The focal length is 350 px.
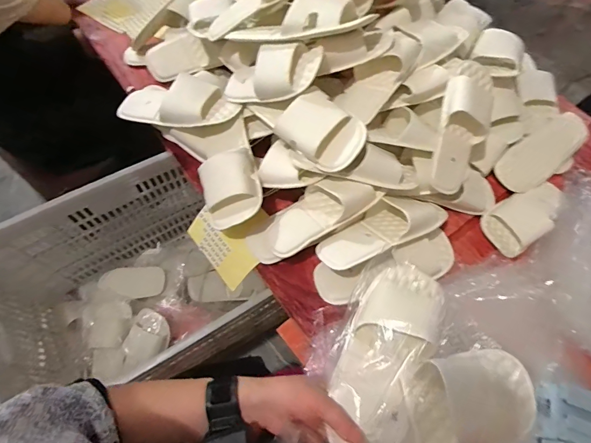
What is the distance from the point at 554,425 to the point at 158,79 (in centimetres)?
103.8

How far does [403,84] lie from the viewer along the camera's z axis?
2.143ft

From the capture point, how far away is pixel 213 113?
0.72m

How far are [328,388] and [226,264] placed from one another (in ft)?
1.15

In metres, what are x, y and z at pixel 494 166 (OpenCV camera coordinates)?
(0.438, -0.122, 0.772)

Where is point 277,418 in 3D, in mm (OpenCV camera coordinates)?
(-19, 213, 384)

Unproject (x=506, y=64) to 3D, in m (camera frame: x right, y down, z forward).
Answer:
(0.451, -0.336, 0.747)

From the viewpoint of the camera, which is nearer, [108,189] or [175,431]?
[175,431]

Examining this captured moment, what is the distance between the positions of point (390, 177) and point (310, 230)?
17.1 cm

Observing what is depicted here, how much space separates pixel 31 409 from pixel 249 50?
2.265 feet

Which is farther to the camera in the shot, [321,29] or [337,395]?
[321,29]

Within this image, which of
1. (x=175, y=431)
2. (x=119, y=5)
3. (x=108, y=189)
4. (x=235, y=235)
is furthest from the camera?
(x=119, y=5)

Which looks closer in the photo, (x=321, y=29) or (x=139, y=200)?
(x=321, y=29)

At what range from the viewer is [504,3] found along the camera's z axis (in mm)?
2270

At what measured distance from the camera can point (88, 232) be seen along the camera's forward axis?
3.319 ft

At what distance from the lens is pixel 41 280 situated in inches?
40.27

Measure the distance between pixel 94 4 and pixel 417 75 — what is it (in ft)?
3.11

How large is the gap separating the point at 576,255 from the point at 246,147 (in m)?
0.65

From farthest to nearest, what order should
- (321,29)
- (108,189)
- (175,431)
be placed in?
1. (108,189)
2. (321,29)
3. (175,431)

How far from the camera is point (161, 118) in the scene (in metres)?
0.73

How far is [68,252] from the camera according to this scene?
1.04 m

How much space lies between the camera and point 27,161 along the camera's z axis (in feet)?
3.82

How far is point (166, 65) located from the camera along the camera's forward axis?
2.863 feet
